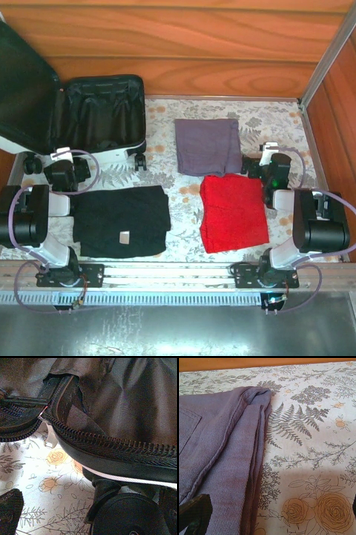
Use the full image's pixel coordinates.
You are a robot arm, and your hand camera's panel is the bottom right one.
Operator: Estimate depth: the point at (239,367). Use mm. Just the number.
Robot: 385
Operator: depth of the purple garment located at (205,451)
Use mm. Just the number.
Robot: 184
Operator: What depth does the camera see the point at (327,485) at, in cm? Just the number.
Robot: 16.7
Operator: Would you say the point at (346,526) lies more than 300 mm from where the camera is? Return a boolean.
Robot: False
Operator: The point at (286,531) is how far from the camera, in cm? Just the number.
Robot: 14.6
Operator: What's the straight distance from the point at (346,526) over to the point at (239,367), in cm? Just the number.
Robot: 39.7
